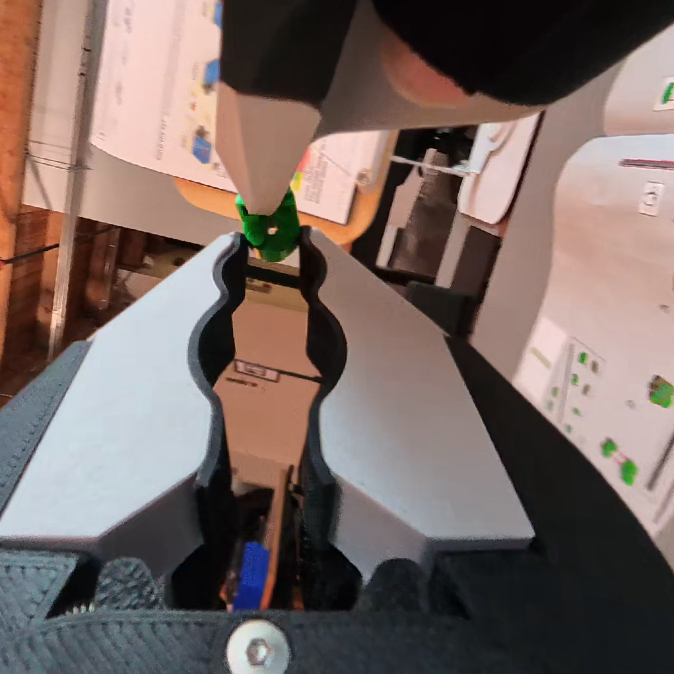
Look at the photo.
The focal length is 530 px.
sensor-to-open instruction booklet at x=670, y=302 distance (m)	0.276
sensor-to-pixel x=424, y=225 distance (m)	4.017
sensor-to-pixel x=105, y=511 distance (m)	0.067
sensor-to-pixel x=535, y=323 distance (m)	0.412
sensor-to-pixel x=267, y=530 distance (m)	2.716
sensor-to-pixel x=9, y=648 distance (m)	0.051
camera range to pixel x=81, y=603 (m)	0.062
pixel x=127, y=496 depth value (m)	0.068
